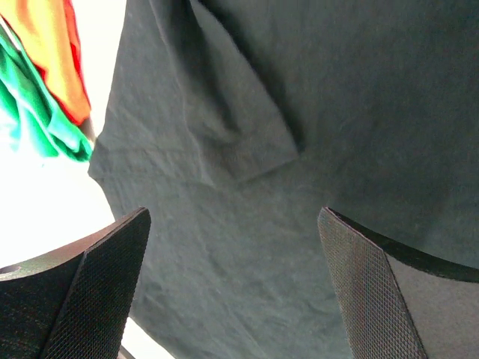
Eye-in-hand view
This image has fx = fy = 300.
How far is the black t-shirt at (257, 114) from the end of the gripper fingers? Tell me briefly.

The separation between the fingertips and the black t-shirt at (257, 114) measures 5.7 cm.

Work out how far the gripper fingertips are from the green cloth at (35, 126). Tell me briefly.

The green cloth at (35, 126) is located 22.9 cm from the end effector's fingertips.

